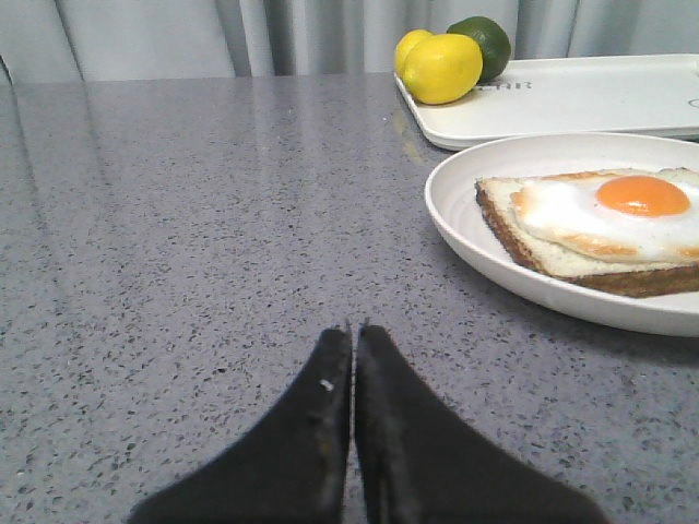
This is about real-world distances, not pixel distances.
Operator: need distance the spot at column 397, row 328 to the spot at column 305, row 475
Roughly is fine.
Robot: approximately 16 cm
Operator: Less than 23 cm between the lens and the spot at column 221, row 179? (Y/N)
Robot: N
Operator: How far away does the spot at column 299, row 408 sit from the point where this was shot? Roughly is fine.
Robot: approximately 8 cm
Operator: For this image, determine the depth of the spot at column 216, row 428. Roughly is fine.
Robot: approximately 18 cm
